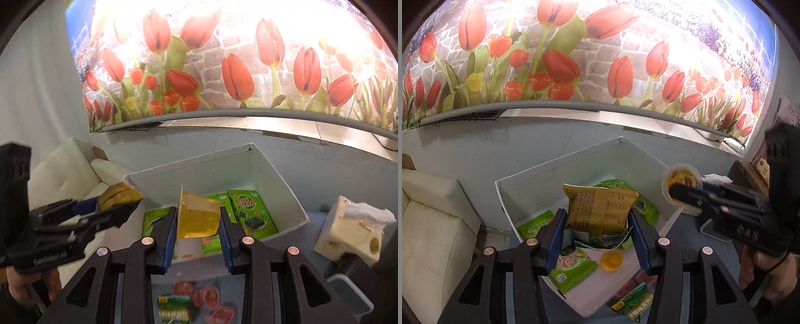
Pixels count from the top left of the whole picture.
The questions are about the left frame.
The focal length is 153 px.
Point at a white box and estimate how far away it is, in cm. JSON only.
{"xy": [281, 184], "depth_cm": 21.0}
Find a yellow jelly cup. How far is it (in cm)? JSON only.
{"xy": [199, 217], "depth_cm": 10.2}
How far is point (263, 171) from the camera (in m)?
0.277
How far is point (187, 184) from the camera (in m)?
0.344
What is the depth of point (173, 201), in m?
0.373
